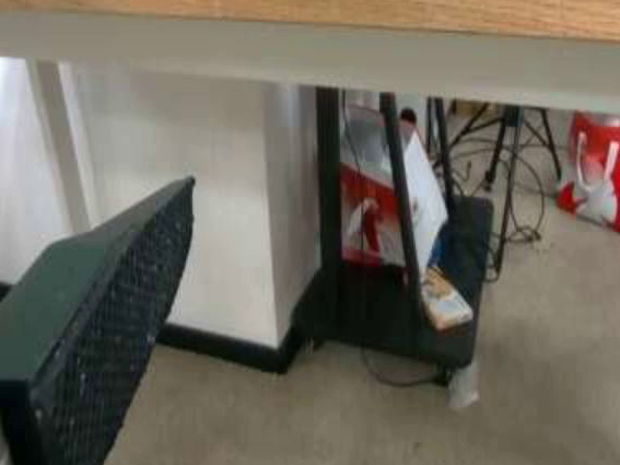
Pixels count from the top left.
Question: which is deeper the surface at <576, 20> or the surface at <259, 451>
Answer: surface at <259, 451>

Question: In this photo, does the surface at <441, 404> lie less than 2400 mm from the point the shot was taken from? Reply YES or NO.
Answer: YES

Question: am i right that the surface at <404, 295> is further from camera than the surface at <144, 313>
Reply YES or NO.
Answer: YES

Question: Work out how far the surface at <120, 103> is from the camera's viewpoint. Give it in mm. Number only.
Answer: 1191

